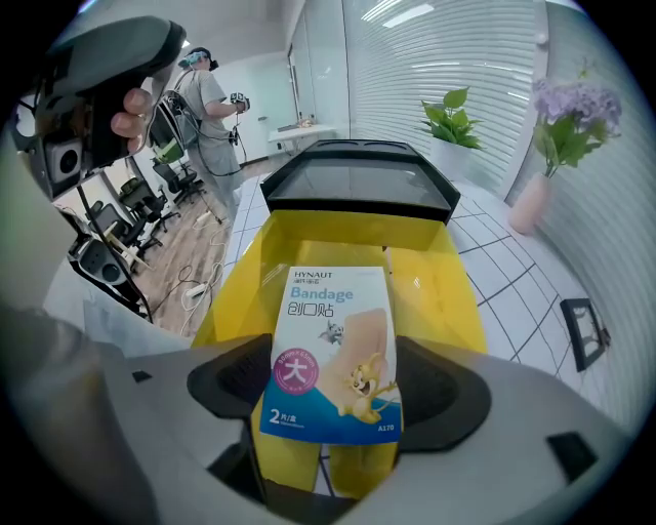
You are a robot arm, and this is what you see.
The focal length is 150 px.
Which is further off, the open yellow container at [436, 291] or the small bandage package at [333, 353]?
A. the small bandage package
B. the open yellow container
-> B. the open yellow container
Camera-to-point [381, 145] range?
A. 13.5 centimeters
B. 26.0 centimeters
C. 96.6 centimeters
D. 50.2 centimeters
-> B. 26.0 centimeters
What distance separates point [316, 182] from the camera?
A. 18.2 centimeters
B. 9.7 centimeters
C. 64.9 centimeters
D. 34.4 centimeters
-> A. 18.2 centimeters
What distance separates point [215, 332] from the camera?
A. 9.8 centimeters
B. 19.4 centimeters
-> A. 9.8 centimeters
I need to know which of point [183, 248] and point [278, 362] is farther from the camera.
A. point [183, 248]
B. point [278, 362]
-> A. point [183, 248]
